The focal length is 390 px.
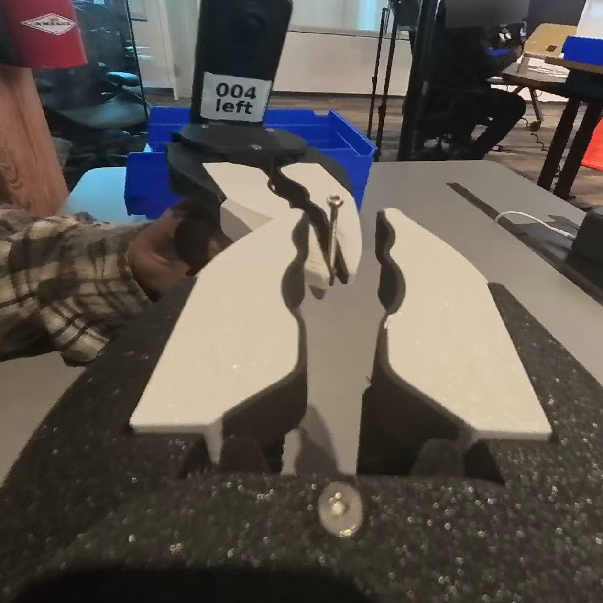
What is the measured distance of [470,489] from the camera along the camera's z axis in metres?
0.054

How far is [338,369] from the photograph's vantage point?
0.320 metres

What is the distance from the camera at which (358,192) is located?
48.7cm

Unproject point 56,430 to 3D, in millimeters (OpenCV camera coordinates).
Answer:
(-38, 19, 70)

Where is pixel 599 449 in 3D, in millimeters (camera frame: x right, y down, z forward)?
(47, 22, 60)

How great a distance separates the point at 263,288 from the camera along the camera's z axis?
0.093 meters

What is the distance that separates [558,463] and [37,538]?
7.2 cm

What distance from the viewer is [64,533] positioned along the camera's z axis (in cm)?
5.9

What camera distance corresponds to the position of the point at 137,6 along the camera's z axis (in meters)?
3.660

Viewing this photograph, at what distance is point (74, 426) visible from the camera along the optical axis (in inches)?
2.76

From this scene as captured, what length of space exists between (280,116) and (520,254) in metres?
0.418

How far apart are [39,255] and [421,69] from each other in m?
1.228

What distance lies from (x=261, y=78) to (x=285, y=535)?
227 mm

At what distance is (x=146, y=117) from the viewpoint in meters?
2.113

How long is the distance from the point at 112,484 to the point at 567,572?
0.059m

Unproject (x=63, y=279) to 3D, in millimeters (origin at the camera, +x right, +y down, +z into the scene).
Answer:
(-159, -20, 284)

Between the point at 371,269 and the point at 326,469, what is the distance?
22.7cm

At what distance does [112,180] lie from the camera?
59.2cm
